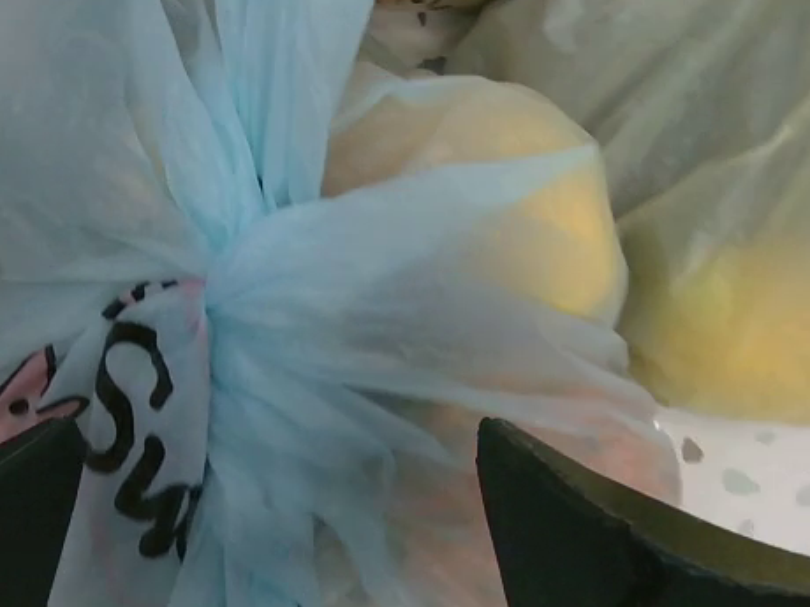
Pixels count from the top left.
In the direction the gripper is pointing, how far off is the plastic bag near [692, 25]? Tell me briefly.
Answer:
Approx. 9.4 cm.
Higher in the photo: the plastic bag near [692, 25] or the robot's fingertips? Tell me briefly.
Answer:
The plastic bag near [692, 25] is higher in the photo.
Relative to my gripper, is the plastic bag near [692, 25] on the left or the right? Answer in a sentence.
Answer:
The answer is right.
